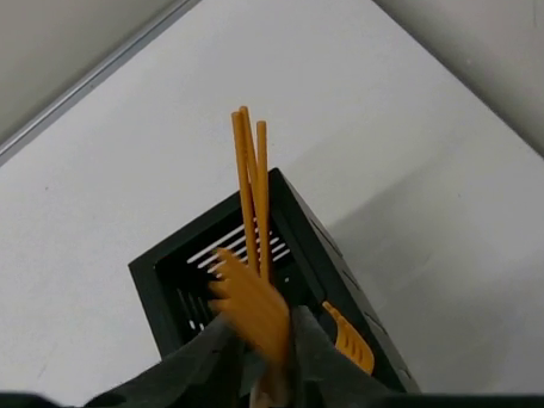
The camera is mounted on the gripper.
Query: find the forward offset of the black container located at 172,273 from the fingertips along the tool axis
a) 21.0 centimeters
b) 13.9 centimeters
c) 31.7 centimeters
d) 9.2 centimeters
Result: d)
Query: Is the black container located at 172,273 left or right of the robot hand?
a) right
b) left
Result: b)
